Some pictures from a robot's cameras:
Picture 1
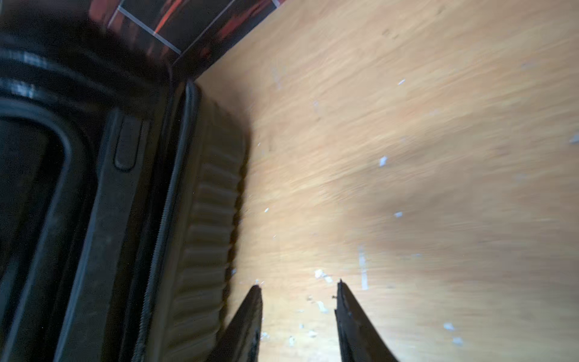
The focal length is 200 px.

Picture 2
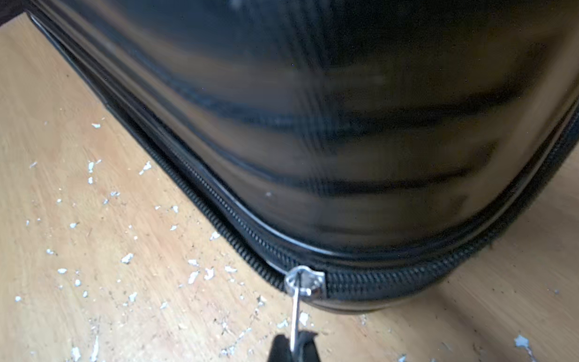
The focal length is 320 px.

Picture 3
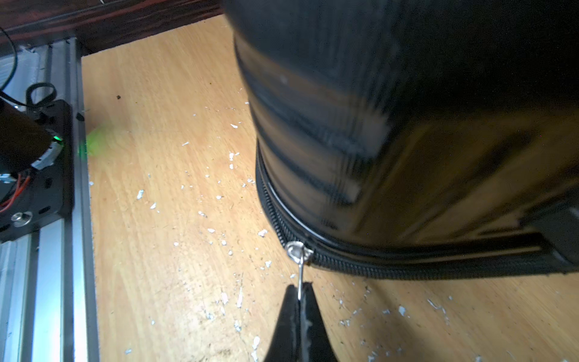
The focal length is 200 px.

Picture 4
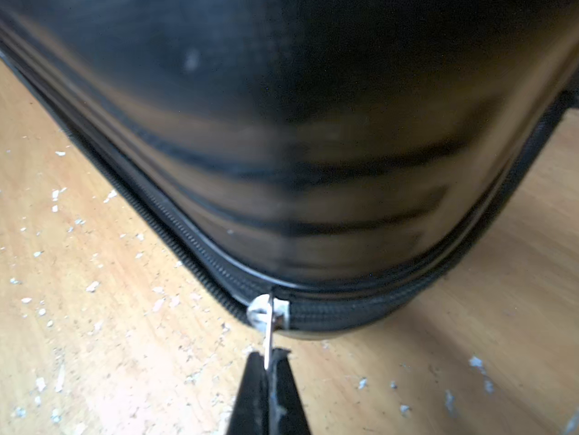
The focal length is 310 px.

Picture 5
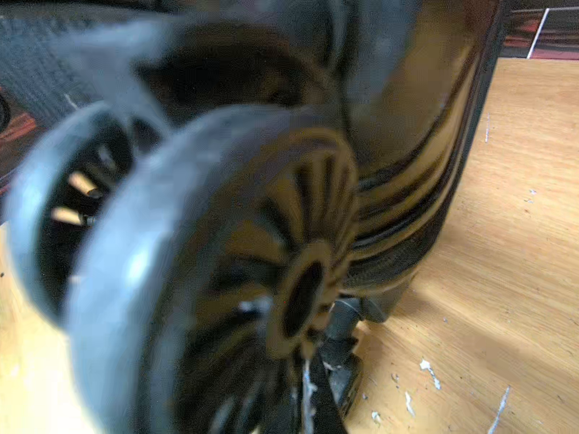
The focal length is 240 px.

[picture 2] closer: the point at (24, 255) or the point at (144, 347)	the point at (144, 347)
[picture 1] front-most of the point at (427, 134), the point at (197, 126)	the point at (427, 134)
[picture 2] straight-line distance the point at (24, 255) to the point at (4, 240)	1.1 inches
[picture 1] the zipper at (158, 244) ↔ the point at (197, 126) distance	4.2 inches
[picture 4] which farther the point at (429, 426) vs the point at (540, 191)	the point at (540, 191)
